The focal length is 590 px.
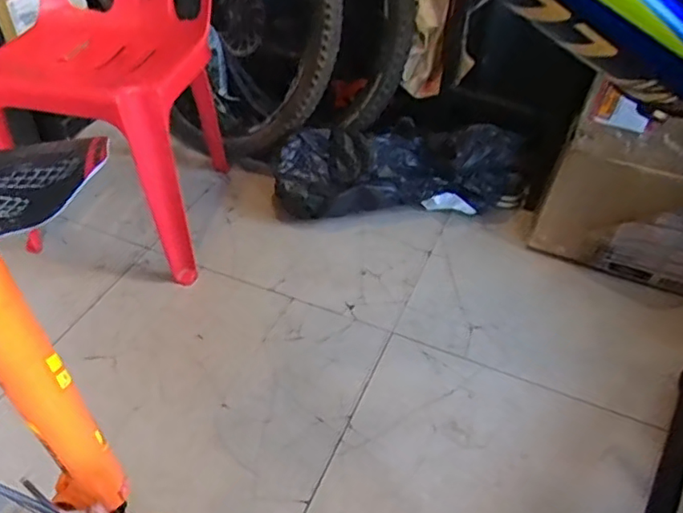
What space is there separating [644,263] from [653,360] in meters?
0.227

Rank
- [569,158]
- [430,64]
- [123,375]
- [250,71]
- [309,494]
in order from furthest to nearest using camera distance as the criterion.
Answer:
[250,71] → [430,64] → [569,158] → [123,375] → [309,494]

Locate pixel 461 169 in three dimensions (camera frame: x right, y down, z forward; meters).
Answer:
(0.275, -0.199, 1.403)

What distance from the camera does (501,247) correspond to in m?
1.415

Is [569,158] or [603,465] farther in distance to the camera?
[569,158]

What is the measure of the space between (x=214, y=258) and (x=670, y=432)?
945 mm

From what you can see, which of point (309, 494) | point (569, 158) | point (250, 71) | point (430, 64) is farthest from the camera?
point (250, 71)

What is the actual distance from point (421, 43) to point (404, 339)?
2.467 feet

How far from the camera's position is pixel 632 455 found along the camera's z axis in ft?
3.383

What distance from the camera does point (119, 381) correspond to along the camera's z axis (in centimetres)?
104.1

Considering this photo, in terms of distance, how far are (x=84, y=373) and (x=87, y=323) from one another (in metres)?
0.149

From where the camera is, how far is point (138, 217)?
1479 millimetres

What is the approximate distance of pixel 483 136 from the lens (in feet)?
4.404

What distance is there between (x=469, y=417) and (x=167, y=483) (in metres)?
0.536

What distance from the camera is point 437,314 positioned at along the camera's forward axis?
1.245 meters

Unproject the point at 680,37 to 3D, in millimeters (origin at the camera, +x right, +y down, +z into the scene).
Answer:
(174, -113, 326)

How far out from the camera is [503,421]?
1.062 metres

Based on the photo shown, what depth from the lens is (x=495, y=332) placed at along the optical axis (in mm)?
1209

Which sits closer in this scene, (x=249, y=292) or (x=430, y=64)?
(x=249, y=292)

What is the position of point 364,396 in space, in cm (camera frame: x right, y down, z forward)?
(4.2, 25.9, 108.6)

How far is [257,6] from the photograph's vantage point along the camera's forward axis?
1.575 m

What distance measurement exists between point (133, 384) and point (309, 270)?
0.453 m

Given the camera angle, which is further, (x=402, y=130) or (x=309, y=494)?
(x=402, y=130)
